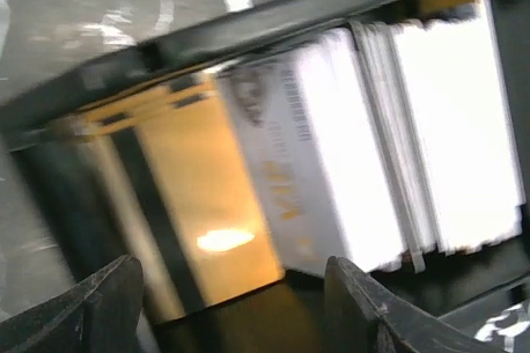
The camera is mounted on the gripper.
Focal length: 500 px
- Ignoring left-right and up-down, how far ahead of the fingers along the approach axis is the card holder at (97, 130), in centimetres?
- roughly 6.5 centimetres
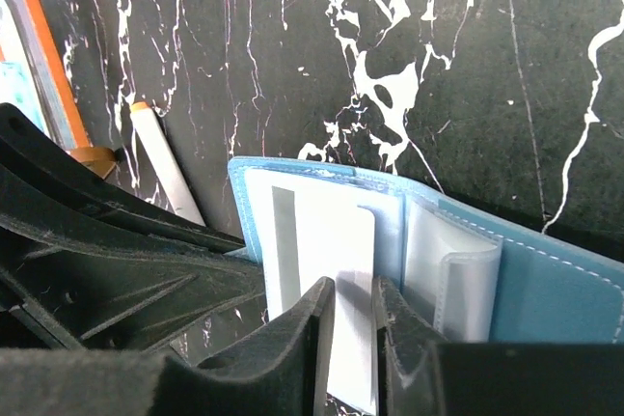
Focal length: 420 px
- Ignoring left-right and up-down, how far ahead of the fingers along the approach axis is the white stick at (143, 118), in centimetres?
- roughly 13.8 centimetres
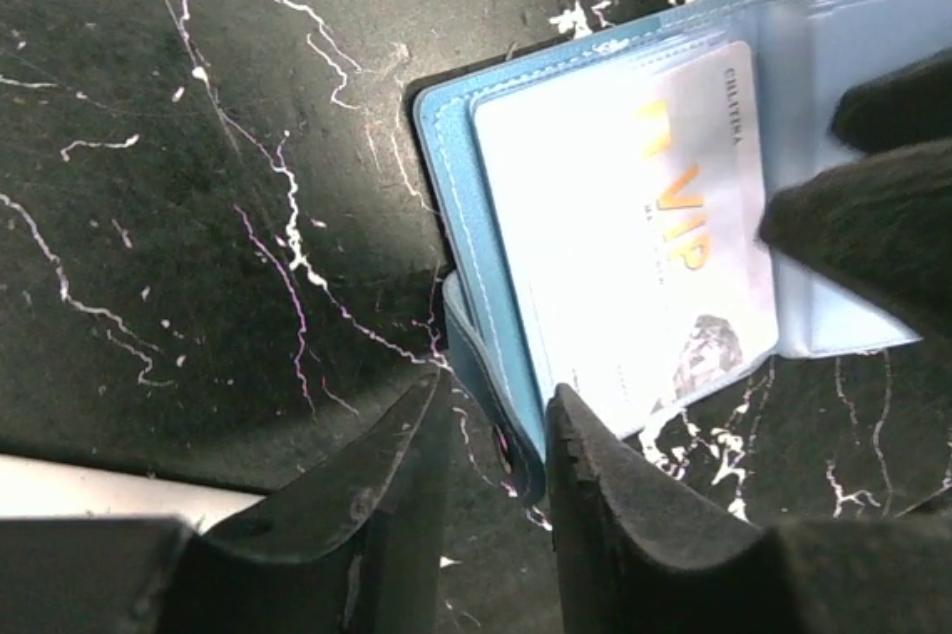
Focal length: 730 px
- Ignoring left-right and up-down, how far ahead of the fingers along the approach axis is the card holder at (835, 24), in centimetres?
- roughly 6.8 centimetres
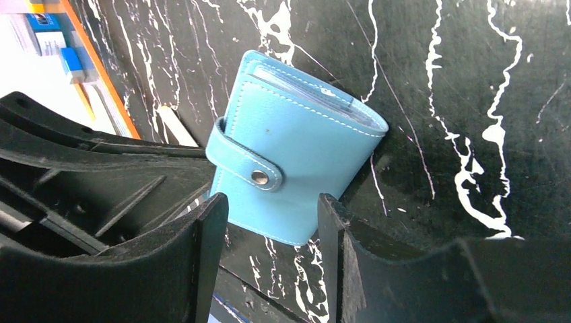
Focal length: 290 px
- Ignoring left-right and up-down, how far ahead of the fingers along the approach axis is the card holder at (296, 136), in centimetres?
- roughly 1.9 centimetres
